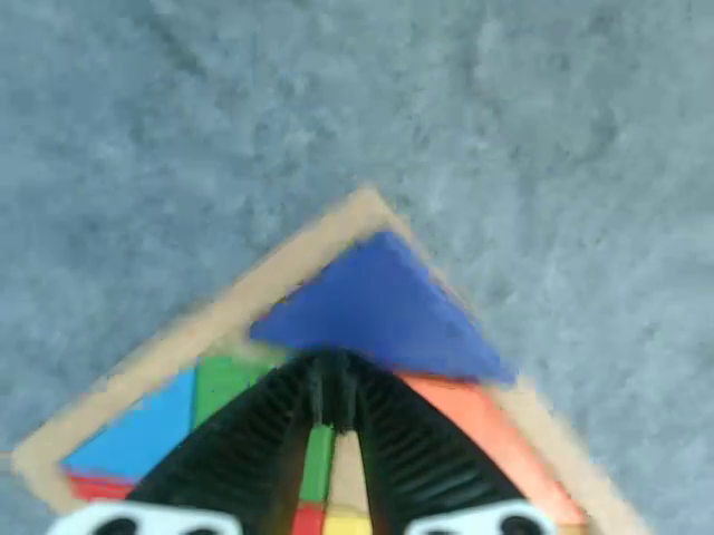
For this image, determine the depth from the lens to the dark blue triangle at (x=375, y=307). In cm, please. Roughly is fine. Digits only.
12
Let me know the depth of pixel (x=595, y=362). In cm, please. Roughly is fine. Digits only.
13
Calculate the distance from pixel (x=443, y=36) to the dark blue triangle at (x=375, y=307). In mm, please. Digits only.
64
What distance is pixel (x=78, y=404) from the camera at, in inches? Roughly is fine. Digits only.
5
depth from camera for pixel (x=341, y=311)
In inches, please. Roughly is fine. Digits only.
5
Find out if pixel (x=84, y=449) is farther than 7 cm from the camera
yes
